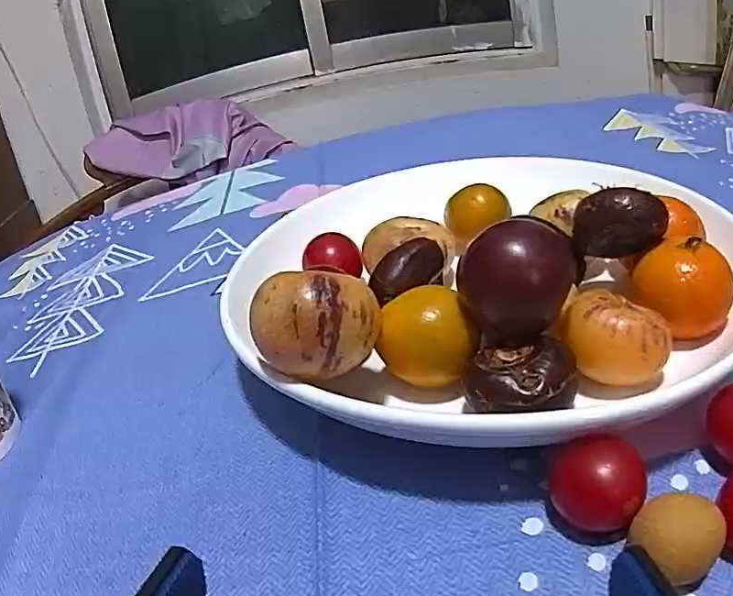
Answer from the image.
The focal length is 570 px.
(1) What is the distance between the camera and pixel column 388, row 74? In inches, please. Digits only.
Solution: 51.7
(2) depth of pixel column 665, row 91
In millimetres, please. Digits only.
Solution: 1352
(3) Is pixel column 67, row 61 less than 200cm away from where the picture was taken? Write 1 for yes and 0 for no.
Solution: 1
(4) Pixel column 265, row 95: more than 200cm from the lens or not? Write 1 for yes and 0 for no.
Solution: 0
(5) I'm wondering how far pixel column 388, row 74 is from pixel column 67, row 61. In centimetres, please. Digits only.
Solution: 78.6
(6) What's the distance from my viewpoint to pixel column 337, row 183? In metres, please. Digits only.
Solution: 0.471
